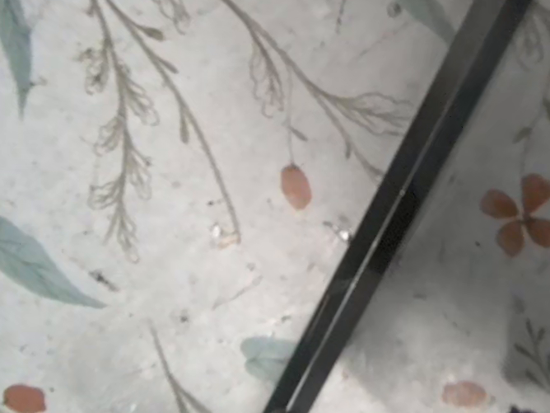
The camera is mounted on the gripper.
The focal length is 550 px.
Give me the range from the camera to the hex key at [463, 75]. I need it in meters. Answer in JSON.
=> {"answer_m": 0.088}
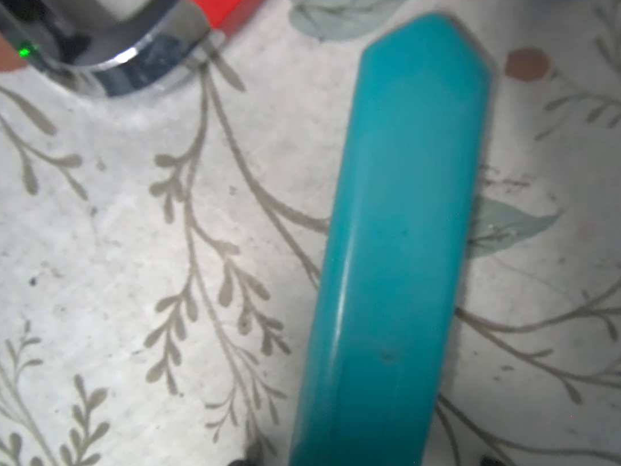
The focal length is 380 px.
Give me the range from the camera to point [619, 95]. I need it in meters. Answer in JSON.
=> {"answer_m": 0.066}
